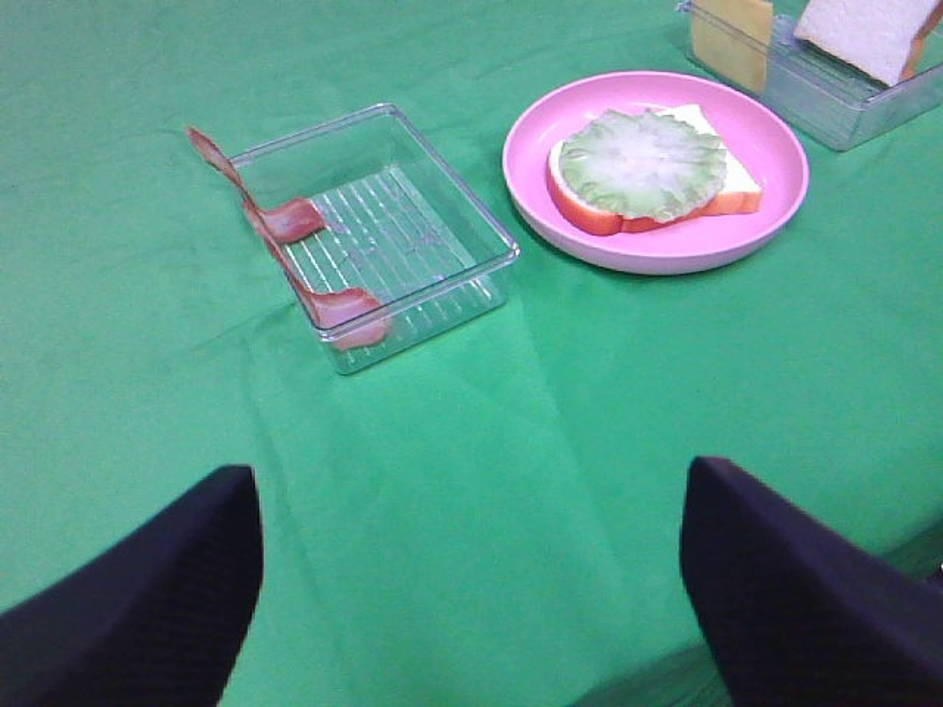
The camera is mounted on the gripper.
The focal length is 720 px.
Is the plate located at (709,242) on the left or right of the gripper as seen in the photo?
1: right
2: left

1

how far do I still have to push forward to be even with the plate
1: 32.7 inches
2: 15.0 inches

2

